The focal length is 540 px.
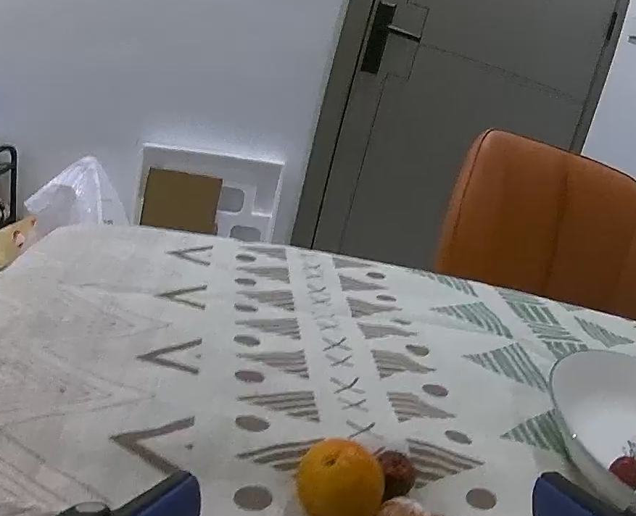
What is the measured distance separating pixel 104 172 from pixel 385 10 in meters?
0.98

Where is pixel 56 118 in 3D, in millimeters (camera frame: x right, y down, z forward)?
(-868, -492, 1613)

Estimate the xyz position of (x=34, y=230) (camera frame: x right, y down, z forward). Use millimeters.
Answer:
(-894, -119, 1540)

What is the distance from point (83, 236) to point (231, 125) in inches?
49.41

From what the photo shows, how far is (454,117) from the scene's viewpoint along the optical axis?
1.68 meters

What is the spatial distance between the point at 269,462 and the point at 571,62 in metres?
1.78

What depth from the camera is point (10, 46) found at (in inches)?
59.19

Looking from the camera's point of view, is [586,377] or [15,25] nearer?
[586,377]

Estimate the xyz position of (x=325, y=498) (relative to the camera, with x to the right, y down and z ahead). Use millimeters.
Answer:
(2, 106, 223)

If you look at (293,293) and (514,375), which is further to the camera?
(293,293)

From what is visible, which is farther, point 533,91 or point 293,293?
point 533,91

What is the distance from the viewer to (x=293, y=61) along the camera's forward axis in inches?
63.22

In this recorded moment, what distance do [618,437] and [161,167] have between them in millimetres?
1566

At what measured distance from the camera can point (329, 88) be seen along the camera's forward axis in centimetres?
163.5

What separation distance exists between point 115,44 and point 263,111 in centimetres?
53.9

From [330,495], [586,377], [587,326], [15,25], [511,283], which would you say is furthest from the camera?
[15,25]

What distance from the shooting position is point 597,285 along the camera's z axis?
828 mm

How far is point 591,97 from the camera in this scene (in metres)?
1.64

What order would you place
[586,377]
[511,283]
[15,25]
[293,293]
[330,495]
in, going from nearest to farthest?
[330,495] → [586,377] → [293,293] → [511,283] → [15,25]

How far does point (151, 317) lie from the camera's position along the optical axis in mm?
370

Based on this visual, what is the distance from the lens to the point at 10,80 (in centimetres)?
154.6

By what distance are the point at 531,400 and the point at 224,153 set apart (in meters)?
1.48

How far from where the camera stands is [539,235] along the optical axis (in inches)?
31.70
